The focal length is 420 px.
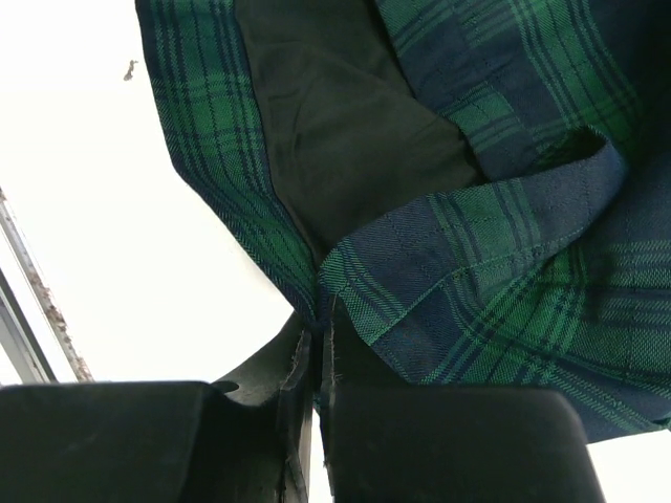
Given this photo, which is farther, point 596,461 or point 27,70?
point 596,461

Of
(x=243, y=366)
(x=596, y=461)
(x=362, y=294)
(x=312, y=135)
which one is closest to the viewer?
(x=243, y=366)

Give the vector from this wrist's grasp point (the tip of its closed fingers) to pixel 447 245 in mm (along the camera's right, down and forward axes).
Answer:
(47, -23, 11)

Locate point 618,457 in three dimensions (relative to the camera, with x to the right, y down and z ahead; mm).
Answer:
(209, 151, 306)

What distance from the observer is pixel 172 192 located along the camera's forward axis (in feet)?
0.722

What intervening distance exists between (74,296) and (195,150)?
0.112 m

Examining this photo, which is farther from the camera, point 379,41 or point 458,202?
point 379,41

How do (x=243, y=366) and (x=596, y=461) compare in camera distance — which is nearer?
(x=243, y=366)

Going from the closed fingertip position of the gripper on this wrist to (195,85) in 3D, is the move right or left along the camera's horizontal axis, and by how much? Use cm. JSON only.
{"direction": "left", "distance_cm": 5.8}

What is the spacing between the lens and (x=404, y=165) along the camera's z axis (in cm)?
20.4

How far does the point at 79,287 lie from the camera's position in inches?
8.74

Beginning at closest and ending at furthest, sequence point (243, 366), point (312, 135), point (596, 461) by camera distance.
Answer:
1. point (243, 366)
2. point (312, 135)
3. point (596, 461)

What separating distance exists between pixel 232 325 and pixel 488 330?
0.461ft

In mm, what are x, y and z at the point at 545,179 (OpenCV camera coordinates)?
(83, -30, 165)

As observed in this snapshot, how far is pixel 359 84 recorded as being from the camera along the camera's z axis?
19.9cm

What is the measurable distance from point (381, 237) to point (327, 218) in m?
0.047

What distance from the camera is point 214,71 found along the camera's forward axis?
7.21 inches

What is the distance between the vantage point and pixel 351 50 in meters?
0.203

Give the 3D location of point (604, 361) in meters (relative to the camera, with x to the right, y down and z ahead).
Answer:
(0.104, 0.042, 0.160)

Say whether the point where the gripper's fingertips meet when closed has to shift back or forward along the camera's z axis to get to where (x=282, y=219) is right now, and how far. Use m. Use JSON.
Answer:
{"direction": "forward", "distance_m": 0.039}

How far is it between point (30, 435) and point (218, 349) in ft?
0.718

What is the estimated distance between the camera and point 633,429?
15.3 cm

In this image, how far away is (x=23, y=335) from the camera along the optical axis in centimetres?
22.2

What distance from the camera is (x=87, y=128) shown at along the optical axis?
0.681ft

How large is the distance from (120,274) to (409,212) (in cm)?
16.2

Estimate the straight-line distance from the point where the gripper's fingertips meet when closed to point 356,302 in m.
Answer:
0.012

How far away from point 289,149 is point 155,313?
121mm
